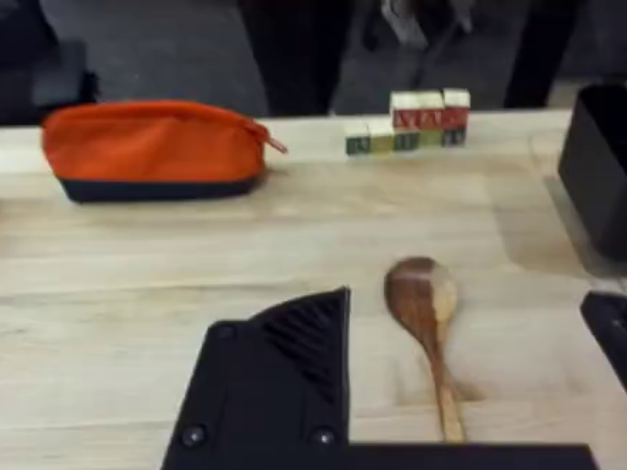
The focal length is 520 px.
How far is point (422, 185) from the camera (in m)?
0.603
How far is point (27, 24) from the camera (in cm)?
114.5
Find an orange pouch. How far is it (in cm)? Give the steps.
Location: (154, 146)
Edge pixels: (45, 155), (282, 144)
Size in pixels = sqrt((282 - 45)^2 + (155 - 144)^2) = 237 px
Actual size: about 25.3 cm
Distance = focal length * actual size / size in pixels = 520 * 25.3 / 237 = 55.5 cm
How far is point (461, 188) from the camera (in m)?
0.599
